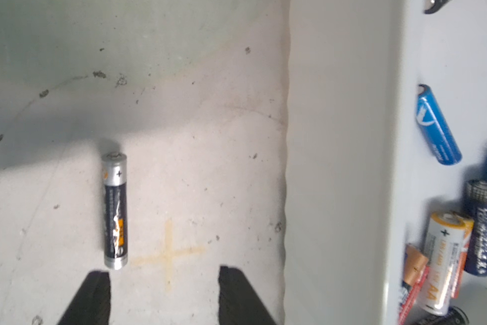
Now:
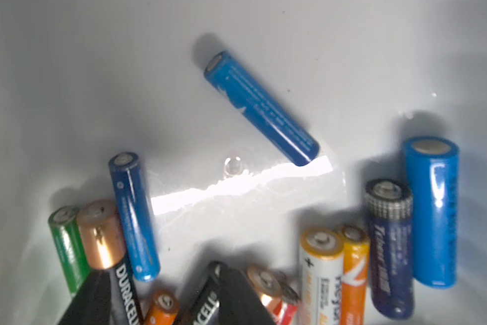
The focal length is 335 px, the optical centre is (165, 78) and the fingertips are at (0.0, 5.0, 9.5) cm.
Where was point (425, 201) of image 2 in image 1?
out of view
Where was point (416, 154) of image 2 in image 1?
out of view
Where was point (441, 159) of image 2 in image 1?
out of view
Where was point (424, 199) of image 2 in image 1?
out of view
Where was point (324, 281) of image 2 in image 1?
[455, 245]
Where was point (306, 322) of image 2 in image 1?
[433, 279]
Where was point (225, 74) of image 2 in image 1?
[427, 99]
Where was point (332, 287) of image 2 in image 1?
[458, 250]
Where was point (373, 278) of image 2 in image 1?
[471, 246]
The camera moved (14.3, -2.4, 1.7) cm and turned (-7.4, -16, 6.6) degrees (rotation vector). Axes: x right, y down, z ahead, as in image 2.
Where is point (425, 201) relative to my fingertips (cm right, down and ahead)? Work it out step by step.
Match in image 1: out of view, so can't triangulate
Estimated depth ≈ 10.6 cm
Right of the camera ≈ 8.3 cm
Down from the camera ≈ 3.6 cm
Offset = (right, down, depth) - fingertips = (8.3, 3.6, 10.6) - (0.0, 5.0, 9.5) = (8.3, -1.4, 1.1) cm
If I closed now, would that point be between the fingertips? no
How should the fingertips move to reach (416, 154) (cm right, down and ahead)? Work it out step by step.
Match in image 1: out of view, so can't triangulate
Estimated depth ≈ 10.7 cm
Right of the camera ≈ 8.0 cm
Down from the camera ≈ 2.2 cm
Offset = (right, down, depth) - fingertips = (8.0, 2.2, 10.7) - (0.0, 5.0, 9.5) = (8.0, -2.8, 1.2) cm
If I closed now, would that point be between the fingertips? no
